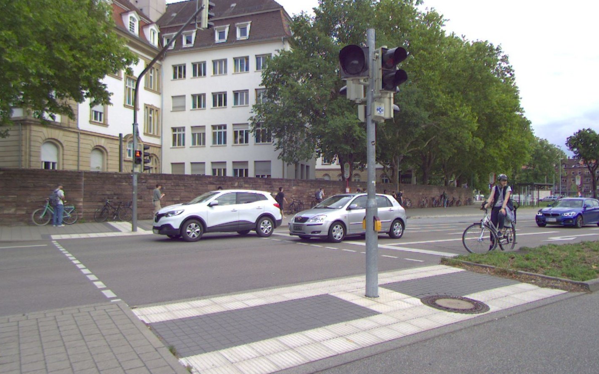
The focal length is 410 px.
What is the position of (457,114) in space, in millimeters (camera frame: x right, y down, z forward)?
(11414, -5059, 30599)

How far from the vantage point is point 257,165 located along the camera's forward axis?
3875 centimetres

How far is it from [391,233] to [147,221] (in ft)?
35.0

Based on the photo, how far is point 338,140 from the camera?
26.4 meters

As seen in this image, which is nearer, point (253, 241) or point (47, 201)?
point (253, 241)

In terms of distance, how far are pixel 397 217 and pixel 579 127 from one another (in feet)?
212

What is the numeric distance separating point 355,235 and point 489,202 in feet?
14.4

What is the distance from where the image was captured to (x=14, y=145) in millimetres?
27204

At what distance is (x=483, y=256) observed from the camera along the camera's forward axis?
26.3ft

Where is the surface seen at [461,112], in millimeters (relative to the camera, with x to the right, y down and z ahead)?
(11840, -5220, 31028)

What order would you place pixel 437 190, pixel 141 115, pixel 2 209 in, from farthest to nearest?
1. pixel 437 190
2. pixel 141 115
3. pixel 2 209

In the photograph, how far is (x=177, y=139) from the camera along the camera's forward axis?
148 feet

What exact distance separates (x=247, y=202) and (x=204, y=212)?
1583mm

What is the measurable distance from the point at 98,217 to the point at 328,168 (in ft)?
208

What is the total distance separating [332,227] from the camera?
12.3 metres

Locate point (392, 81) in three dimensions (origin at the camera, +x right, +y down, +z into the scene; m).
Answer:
(1.19, -1.31, 5.36)

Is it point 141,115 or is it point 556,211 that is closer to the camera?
point 556,211

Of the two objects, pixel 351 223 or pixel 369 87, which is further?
pixel 351 223

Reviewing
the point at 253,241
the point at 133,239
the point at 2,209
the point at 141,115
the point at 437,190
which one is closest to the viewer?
the point at 253,241

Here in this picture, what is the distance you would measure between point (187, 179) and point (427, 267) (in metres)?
16.7

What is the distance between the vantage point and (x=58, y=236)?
13625 millimetres

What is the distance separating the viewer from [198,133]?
41785mm

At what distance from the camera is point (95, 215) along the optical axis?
61.0 feet
